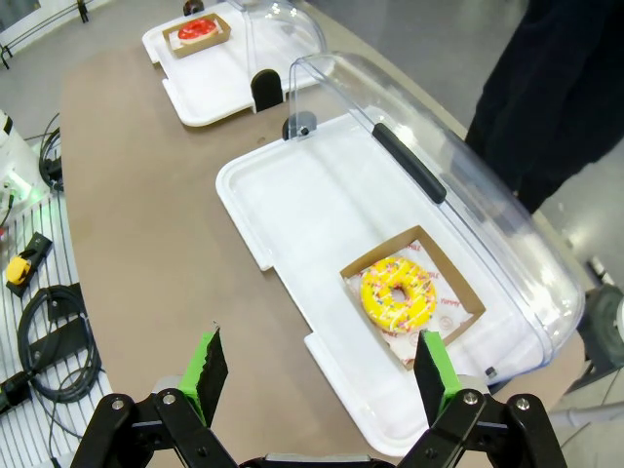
### Which one is deeper in the image, the spot at (298, 225) or the yellow donut at (398, 294)? Answer in a sentence.
The spot at (298, 225) sits farther back.

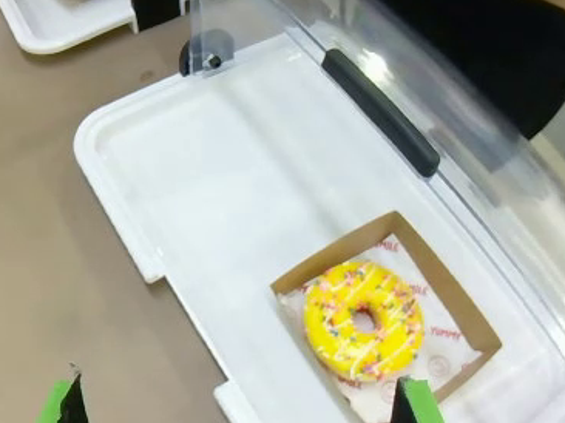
### Which one is deeper in the image, the yellow donut at (363, 317) or the spot at (181, 165)? Answer in a sentence.
The spot at (181, 165) sits farther back.

